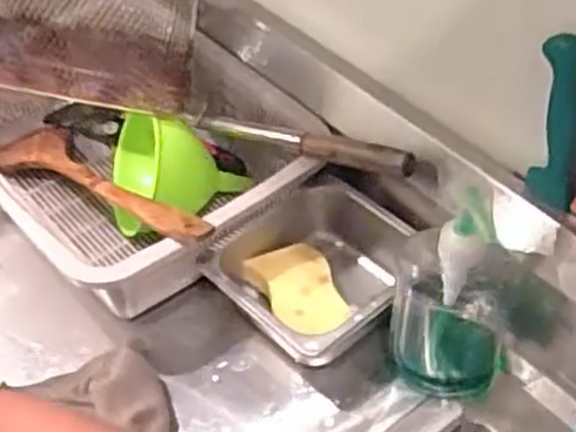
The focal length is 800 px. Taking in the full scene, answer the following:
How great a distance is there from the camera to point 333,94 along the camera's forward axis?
0.790m

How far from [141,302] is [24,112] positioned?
29.0 cm

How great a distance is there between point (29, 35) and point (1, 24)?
2.5 cm

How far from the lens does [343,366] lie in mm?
695

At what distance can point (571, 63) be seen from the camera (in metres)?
0.576

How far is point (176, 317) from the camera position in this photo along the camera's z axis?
0.750 metres

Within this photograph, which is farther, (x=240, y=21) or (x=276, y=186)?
(x=240, y=21)

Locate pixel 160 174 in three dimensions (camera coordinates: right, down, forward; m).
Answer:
(-0.134, -0.043, 0.850)

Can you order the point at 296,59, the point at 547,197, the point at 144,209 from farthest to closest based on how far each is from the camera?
1. the point at 296,59
2. the point at 144,209
3. the point at 547,197

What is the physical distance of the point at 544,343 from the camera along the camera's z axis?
0.696m

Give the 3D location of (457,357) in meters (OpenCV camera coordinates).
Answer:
(0.144, 0.120, 0.665)

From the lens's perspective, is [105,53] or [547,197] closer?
[547,197]

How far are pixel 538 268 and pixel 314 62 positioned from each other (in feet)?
0.979

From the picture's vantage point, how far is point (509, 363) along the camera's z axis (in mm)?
705

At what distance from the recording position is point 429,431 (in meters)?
0.644

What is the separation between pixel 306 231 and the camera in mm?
803

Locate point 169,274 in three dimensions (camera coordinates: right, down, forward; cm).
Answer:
(-11.1, 5.5, 75.0)

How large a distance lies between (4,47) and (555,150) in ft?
1.591

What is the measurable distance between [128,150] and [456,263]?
1.295 feet

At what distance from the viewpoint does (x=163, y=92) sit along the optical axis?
2.587 feet

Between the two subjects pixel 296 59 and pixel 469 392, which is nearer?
pixel 469 392

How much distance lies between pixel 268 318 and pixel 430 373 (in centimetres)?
14.5

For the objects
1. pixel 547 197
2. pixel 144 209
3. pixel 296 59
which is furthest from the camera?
pixel 296 59
